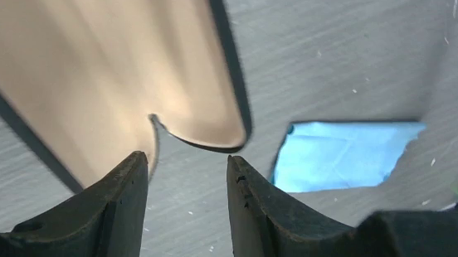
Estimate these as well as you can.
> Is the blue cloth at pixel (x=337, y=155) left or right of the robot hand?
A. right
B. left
A
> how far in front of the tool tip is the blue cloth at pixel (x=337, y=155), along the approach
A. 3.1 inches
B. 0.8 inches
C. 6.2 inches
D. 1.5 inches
A
